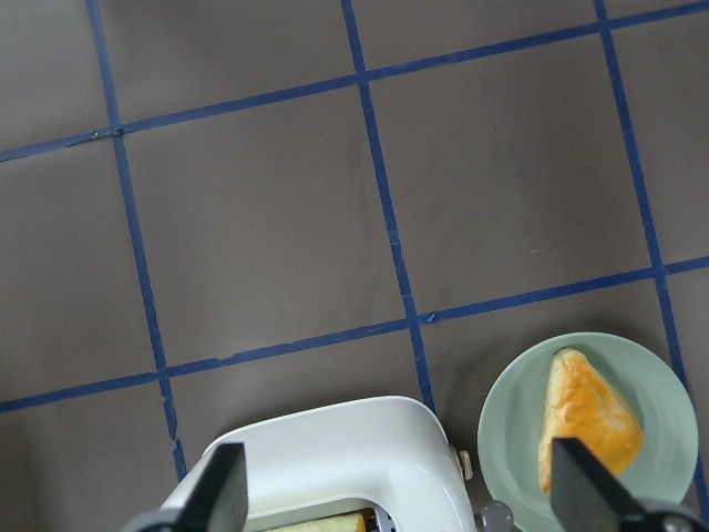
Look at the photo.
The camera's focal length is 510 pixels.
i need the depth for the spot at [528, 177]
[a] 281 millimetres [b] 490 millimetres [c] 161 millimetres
b
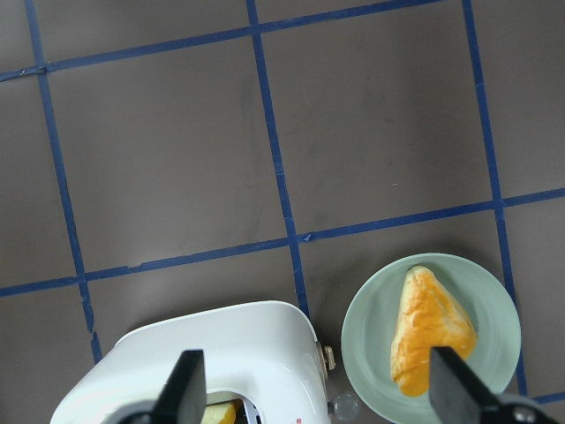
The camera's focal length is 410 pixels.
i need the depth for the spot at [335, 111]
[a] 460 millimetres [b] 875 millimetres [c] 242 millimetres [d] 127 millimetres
a
